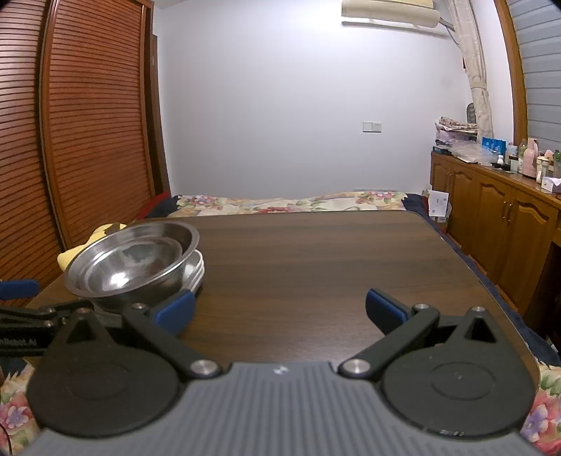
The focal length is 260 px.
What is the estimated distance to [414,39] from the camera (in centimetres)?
159.8

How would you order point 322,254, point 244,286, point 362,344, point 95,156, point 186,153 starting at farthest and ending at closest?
point 186,153 → point 95,156 → point 322,254 → point 244,286 → point 362,344

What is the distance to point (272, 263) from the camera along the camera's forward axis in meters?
0.359

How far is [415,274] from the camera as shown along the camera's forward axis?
0.988 feet

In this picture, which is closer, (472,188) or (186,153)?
(472,188)

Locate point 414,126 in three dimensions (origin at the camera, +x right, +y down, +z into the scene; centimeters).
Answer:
(113.1, -90.4, 192.3)

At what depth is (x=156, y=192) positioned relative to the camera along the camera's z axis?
1.385 m

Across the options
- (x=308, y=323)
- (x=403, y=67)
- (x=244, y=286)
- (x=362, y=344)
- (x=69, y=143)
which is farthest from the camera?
(x=403, y=67)

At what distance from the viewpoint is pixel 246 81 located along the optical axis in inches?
76.73

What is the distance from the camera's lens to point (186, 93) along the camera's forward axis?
2.033 metres

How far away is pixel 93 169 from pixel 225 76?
155.2cm

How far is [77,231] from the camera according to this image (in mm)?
800

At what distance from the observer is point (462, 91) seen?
66.39 inches

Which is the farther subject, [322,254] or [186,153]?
[186,153]

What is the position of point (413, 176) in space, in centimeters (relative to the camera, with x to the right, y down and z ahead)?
(116.1, -48.8, 209.6)

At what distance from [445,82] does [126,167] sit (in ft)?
8.280

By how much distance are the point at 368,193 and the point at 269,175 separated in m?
1.027

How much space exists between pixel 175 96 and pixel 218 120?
1.740 ft

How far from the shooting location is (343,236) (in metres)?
0.425

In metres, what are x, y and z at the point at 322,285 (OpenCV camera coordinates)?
(0.046, 0.065, 0.303)

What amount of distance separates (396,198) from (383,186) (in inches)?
32.98

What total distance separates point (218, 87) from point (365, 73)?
50.30 inches

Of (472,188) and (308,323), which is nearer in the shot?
(308,323)
